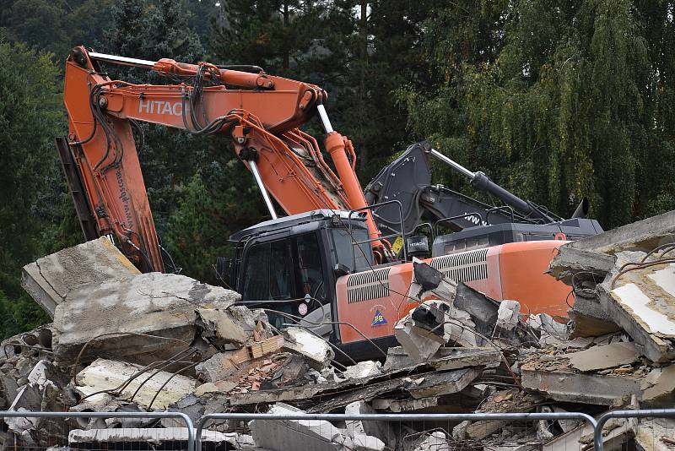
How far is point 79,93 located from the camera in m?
31.1

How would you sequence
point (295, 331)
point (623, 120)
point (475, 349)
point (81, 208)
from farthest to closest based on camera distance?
point (623, 120), point (81, 208), point (295, 331), point (475, 349)

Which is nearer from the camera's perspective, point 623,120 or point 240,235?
point 240,235

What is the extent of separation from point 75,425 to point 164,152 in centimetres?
4942

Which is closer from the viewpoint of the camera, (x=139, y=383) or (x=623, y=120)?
(x=139, y=383)

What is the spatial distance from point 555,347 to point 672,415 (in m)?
5.84

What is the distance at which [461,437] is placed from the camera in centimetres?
1413

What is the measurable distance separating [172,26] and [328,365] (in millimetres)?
46548

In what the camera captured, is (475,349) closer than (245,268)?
Yes

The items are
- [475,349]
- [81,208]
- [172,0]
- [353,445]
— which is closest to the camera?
[353,445]

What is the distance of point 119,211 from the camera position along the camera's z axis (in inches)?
1182

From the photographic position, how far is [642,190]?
4169 cm

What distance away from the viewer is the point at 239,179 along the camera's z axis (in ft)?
166

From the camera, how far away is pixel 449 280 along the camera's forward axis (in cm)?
2028

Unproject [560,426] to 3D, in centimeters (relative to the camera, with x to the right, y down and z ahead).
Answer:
(158, 142, 1339)

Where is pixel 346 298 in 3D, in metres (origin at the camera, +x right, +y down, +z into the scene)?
(0.11, 0.88, 22.66)

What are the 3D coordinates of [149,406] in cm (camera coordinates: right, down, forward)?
(-184, 177, 1850)

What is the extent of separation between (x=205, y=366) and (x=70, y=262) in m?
6.65

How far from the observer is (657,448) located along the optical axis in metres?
11.5

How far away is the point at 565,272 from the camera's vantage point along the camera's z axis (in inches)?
656

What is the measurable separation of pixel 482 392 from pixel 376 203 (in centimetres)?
1398

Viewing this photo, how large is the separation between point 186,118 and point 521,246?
31.6 feet

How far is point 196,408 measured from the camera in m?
17.5
